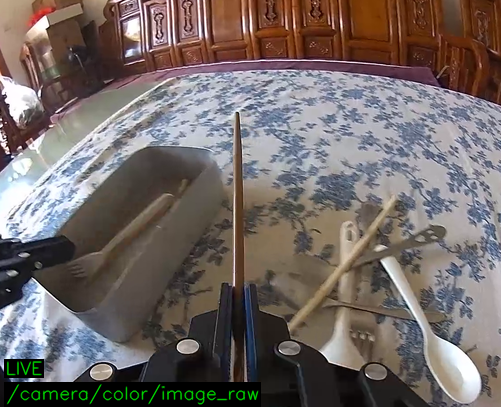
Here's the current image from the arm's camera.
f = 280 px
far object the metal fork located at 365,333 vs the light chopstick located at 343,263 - The light chopstick
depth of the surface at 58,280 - 22.7 centimetres
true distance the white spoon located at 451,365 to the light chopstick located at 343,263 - 12.4 centimetres
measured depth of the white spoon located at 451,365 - 13.2 centimetres
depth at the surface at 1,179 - 54.6 centimetres
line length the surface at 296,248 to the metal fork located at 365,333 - 9.8 centimetres
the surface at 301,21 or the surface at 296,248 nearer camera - The surface at 296,248
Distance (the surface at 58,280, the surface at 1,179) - 61.8 centimetres
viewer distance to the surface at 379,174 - 30.1 centimetres
